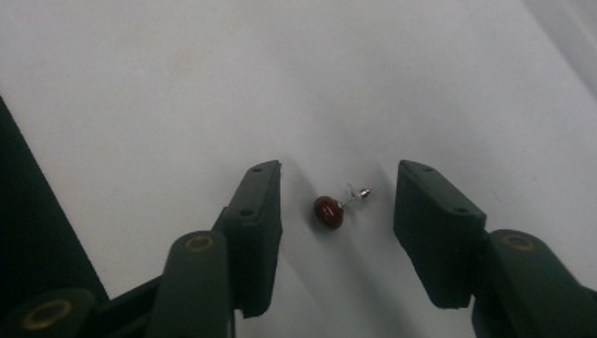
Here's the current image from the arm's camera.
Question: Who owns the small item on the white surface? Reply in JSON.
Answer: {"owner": null, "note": "can't tell from the photo"}

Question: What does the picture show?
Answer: A small dark red stud earring lies on a white surface between the two dark fingers of a gripper.

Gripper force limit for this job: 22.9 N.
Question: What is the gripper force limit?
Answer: The gripper force limit is 22.9 N.

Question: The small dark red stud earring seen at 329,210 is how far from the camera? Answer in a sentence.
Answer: The camera sees the small dark red stud earring seen at 329,210 at a depth of 107 mm.

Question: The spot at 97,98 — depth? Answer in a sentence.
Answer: The depth of the spot at 97,98 is 117 mm.

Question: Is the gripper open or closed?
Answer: It is open.

